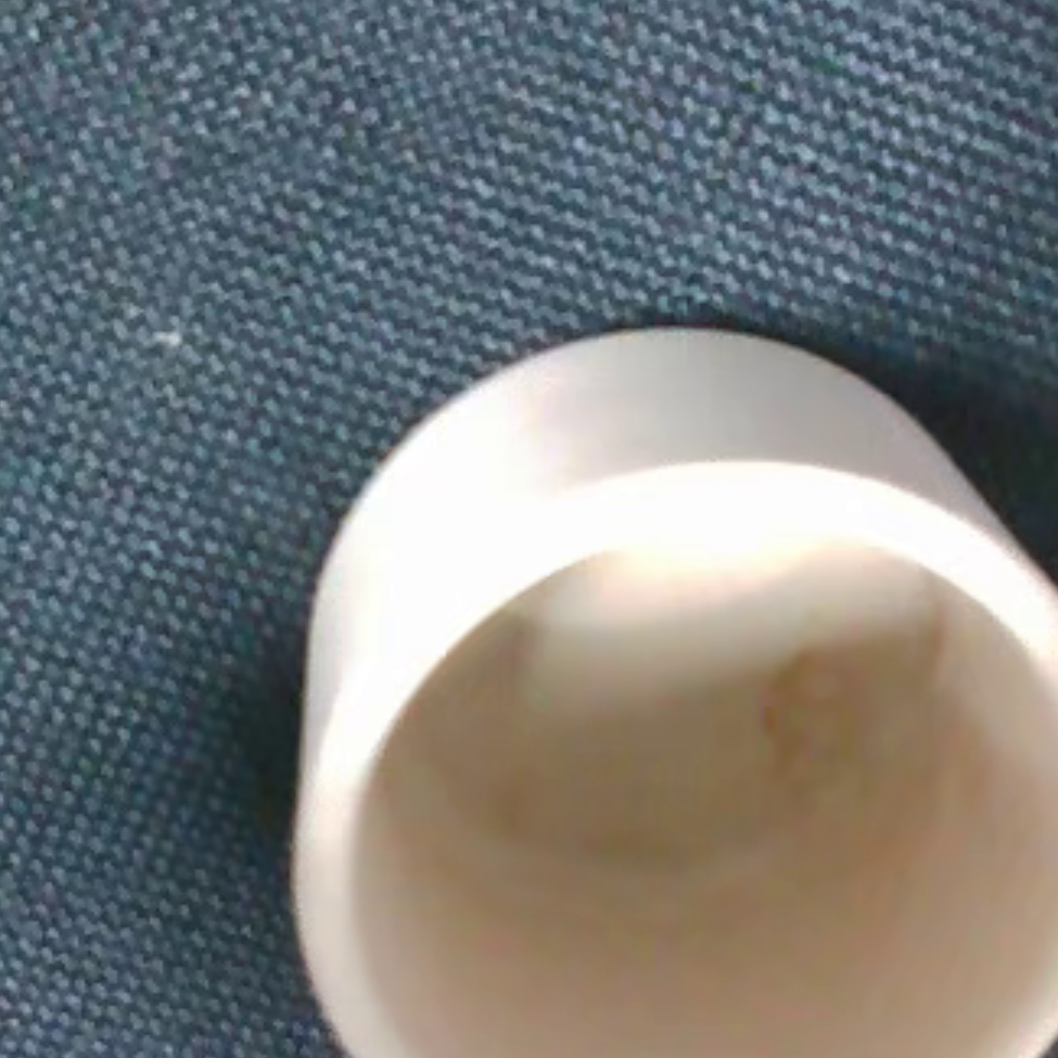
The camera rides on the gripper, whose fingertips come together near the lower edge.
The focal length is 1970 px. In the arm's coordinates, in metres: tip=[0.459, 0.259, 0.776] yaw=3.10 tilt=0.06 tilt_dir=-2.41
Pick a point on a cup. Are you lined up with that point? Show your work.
Cup: at (717, 825)
Going straight down, the gripper lands at: (485, 797)
Gap right in the image ≈ 0.019 m
Gap up in the image ≈ -0.005 m
Image right, in the arm's axes = (cos(yaw), sin(yaw)) = (cos(3.10), sin(3.10)) = (-0.999, 0.042)
Image up, in the arm's axes = (-sin(yaw), cos(yaw)) = (-0.042, -0.999)
Move = gap right × image right + gap up × image up = 0.019 × (-0.999, 0.042) + (-0.005) × (-0.042, -0.999) = (-0.019, 0.006) m
Goal = tip + move = (0.459, 0.259) + (-0.019, 0.006) = (0.440, 0.265) m
Distance to move = √((-0.019)² + 0.006²) = 0.01992 m
Lined up (within 0.02 m)? 0.01992 < 0.02, so yes
